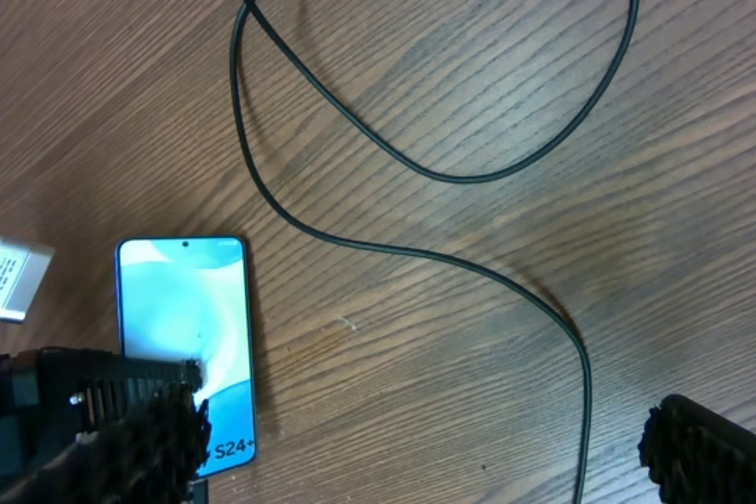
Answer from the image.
<question>side-to-side offset of the phone from fingertips</question>
<answer>Left: 6.8 inches</answer>
<question>How far in front of the end effector tip, along its axis, is the phone?</question>
<answer>Approximately 7.4 inches</answer>
